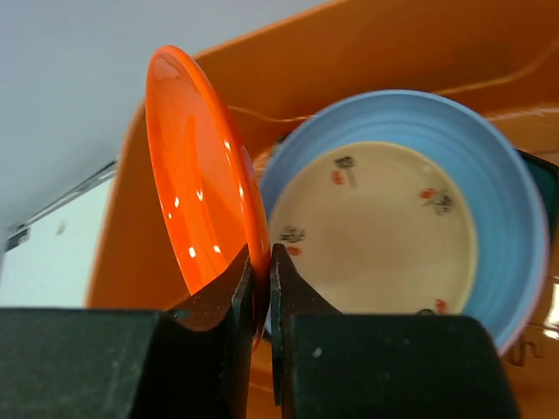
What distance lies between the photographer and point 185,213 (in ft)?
0.748

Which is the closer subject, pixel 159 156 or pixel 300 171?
pixel 159 156

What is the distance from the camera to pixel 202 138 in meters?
0.191

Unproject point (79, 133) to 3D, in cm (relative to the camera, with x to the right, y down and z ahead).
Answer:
(-34.4, -14.1, 58.4)

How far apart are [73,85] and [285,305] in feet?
1.788

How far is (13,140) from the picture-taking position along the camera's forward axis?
1.903 ft

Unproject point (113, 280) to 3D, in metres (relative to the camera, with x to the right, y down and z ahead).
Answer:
(-0.141, 0.056, 0.287)

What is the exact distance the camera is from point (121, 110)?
54.6cm

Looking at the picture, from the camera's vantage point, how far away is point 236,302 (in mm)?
87

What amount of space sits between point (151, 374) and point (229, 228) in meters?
0.156

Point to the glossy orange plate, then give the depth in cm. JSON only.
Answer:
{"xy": [196, 175], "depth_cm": 21.2}

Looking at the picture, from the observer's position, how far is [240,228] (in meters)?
0.187

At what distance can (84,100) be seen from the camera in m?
0.516

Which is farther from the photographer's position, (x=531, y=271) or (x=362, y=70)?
(x=362, y=70)

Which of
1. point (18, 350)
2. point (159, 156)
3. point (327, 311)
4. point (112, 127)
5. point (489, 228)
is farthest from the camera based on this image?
point (112, 127)

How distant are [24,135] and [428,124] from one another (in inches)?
25.11

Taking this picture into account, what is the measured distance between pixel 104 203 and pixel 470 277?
607 millimetres

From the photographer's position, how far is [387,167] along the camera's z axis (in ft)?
0.780
